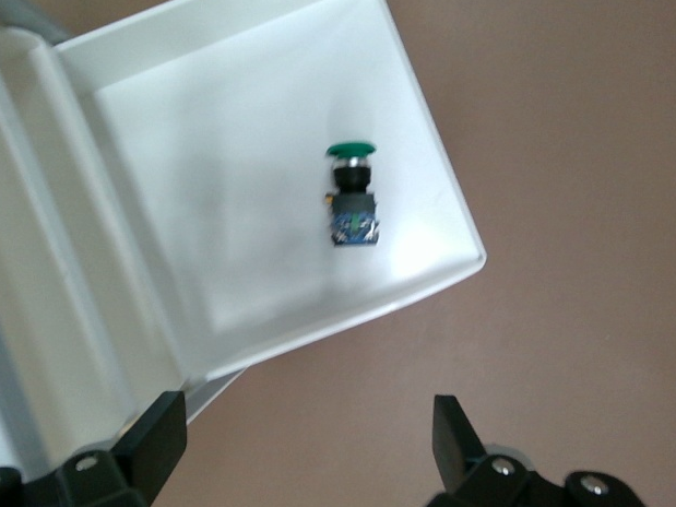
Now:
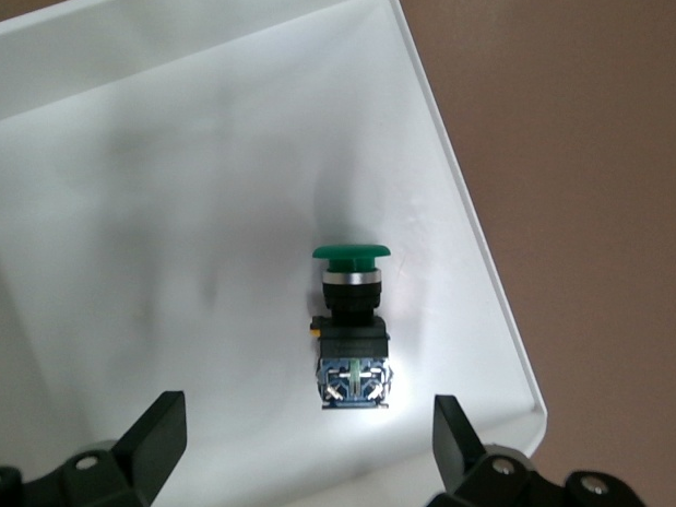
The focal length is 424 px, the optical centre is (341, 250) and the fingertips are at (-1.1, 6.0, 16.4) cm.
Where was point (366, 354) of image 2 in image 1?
[361, 210]
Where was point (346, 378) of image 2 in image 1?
[349, 226]
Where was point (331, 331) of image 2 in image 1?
[339, 197]
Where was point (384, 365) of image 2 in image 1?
[373, 217]
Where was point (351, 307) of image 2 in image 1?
[351, 181]
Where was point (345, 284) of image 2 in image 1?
[347, 167]
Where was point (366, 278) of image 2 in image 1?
[360, 163]
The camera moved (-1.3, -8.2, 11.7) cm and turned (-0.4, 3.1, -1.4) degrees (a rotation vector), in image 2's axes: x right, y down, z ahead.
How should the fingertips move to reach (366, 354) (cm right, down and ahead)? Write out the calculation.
Match in image 1: (361, 210)
Lens distortion: small
Without the rotation = (361, 210) rotated by (0.4, -3.1, 1.4) degrees = (339, 207)
Disparity in y = 207 − 354 = -147 px
Pixels from centre = 207 − 250 = -43 px
Depth = (focal length × move down − pixels from centre × move ahead) ÷ disparity = (424 × (-8.2) − (-43) × 11.7) ÷ (-147) = (-3476.8 − (-503.1)) ÷ (-147) = -2973.7 ÷ (-147) = 20.2 cm
Right of the camera = (x − centre x) × depth ÷ focal length = (366 − 341) × 20.2 ÷ 424 = 1.2 cm
Down from the camera = (y − centre y) × depth ÷ focal length = (354 − 250) × 20.2 ÷ 424 = 5.0 cm
Offset = (right, down, depth) − fingertips = (1.2, 5.0, 20.2) − (-1.1, 6.0, 16.4) = (2.3, -1.0, 3.8) cm
Between the fingers? no
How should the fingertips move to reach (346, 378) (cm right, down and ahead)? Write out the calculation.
Match in image 1: (349, 226)
Lens distortion: small
Without the rotation = (349, 226) rotated by (0.4, -3.1, 1.4) degrees = (327, 223)
Disparity in y = 223 − 378 = -155 px
Pixels from centre = 223 − 250 = -27 px
Depth = (focal length × move down − pixels from centre × move ahead) ÷ disparity = (424 × (-8.2) − (-27) × 11.7) ÷ (-155) = (-3476.8 − (-315.9)) ÷ (-155) = -3160.9 ÷ (-155) = 20.4 cm
Right of the camera = (x − centre x) × depth ÷ focal length = (346 − 341) × 20.4 ÷ 424 = 0.2 cm
Down from the camera = (y − centre y) × depth ÷ focal length = (378 − 250) × 20.4 ÷ 424 = 6.2 cm
Offset = (right, down, depth) − fingertips = (0.2, 6.2, 20.4) − (-1.1, 6.0, 16.4) = (1.3, 0.2, 4.0) cm
Between the fingers? no
